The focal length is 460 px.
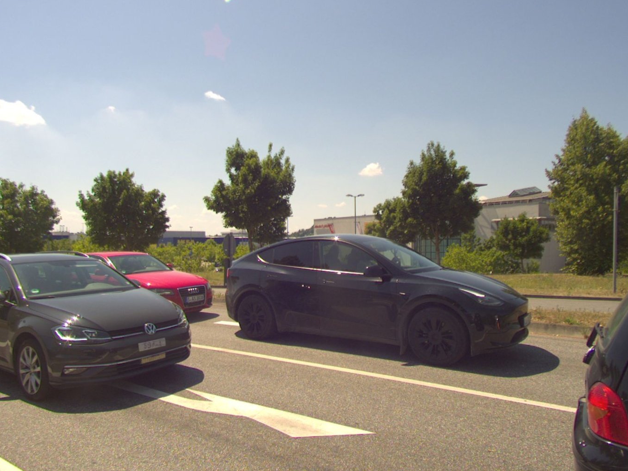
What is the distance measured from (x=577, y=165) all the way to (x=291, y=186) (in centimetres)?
1585

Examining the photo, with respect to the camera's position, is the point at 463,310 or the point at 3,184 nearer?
the point at 463,310

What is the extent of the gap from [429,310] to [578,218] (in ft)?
70.2

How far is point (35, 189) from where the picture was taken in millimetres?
40363

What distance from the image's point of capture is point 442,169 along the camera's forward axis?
96.7ft

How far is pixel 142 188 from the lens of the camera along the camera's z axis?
37.1 metres

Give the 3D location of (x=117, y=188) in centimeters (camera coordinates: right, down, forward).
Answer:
(-1591, -365, 3672)

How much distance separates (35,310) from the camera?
4561 mm

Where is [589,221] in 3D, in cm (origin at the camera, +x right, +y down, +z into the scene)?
(1323, -63, 2305)

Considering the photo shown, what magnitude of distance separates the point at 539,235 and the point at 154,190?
1293 inches

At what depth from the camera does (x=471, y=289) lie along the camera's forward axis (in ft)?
18.3

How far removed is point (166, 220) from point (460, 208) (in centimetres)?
2321

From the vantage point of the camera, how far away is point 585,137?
24247 mm

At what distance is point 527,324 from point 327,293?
2.50 metres

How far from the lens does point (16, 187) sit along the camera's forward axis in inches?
1631

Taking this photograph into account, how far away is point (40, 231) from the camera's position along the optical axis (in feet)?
128

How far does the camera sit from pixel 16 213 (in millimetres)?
38686

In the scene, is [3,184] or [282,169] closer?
[282,169]

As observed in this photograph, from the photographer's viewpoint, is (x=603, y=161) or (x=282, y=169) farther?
(x=282, y=169)

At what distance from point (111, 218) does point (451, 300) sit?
36014 mm

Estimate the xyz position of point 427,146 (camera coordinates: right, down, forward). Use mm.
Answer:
(6999, -5405, 29394)

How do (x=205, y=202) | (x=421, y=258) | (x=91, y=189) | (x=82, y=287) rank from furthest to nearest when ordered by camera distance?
1. (x=91, y=189)
2. (x=205, y=202)
3. (x=421, y=258)
4. (x=82, y=287)

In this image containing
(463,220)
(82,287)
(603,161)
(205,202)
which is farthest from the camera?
(463,220)
